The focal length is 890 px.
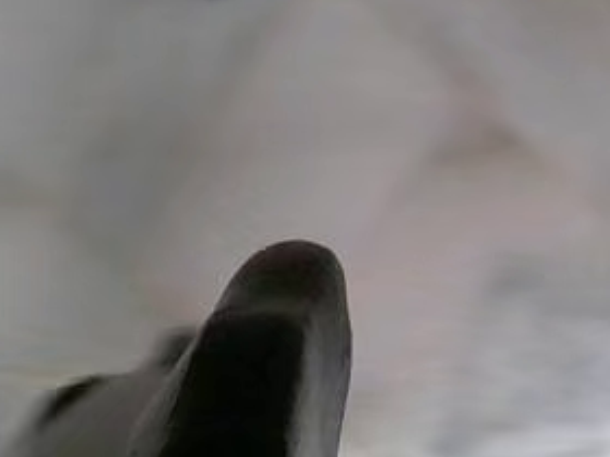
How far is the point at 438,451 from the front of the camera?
0.62 metres

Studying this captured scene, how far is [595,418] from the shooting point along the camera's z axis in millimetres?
618

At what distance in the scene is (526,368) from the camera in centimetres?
62.5

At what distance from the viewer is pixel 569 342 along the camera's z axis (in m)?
0.63

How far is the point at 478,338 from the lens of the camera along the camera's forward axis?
0.63 metres

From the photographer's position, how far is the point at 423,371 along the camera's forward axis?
631 mm
